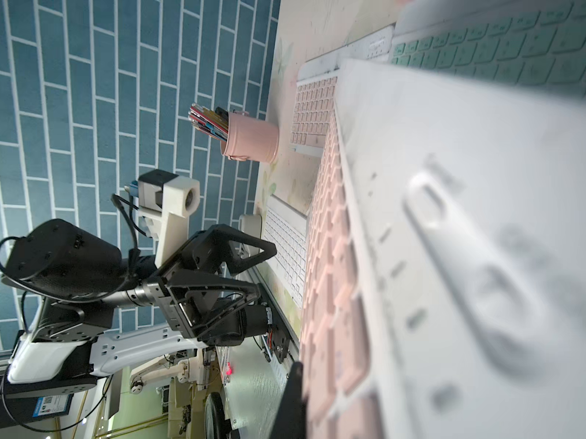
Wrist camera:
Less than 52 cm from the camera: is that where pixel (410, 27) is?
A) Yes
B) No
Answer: A)
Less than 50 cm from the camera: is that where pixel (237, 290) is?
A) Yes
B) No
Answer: A)
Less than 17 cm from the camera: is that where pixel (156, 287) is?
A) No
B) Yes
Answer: A)
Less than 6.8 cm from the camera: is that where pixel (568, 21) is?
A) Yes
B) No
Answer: B)
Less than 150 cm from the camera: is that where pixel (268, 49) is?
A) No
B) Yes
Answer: B)
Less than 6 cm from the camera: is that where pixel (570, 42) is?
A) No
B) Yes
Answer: A)
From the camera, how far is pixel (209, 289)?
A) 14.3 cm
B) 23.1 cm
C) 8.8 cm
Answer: B)
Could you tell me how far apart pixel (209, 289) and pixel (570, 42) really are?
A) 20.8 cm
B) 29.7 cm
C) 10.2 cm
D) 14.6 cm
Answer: B)
